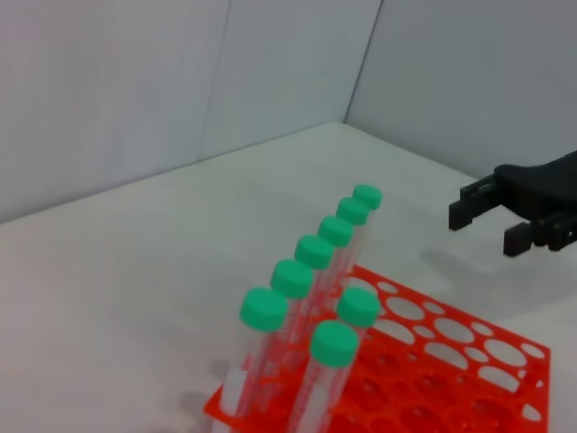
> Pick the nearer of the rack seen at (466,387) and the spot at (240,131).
The rack seen at (466,387).
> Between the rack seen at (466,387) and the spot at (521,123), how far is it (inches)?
Just about 23.3in.
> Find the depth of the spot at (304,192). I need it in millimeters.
The depth is 712mm.
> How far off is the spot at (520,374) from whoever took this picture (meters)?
Estimated at 0.420m.
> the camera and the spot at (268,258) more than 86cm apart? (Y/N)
N
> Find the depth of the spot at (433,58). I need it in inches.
It's roughly 36.3in from the lens.
